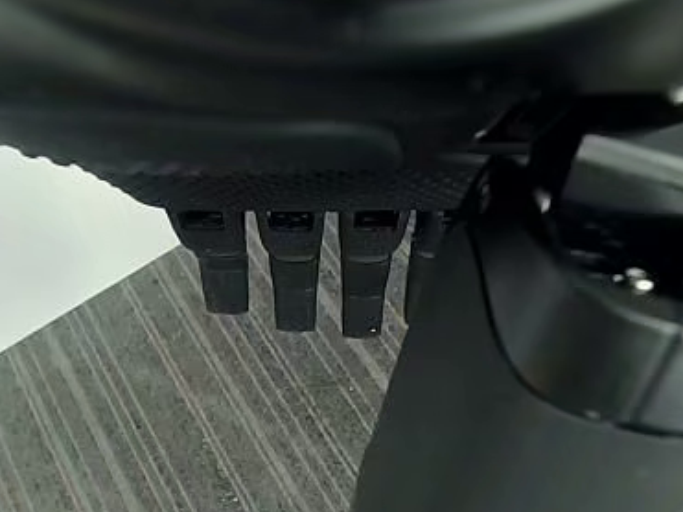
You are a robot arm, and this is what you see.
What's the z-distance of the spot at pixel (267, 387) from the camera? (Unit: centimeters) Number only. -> 60.1
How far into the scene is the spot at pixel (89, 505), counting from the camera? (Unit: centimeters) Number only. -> 57.5
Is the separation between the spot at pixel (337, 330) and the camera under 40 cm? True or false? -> False
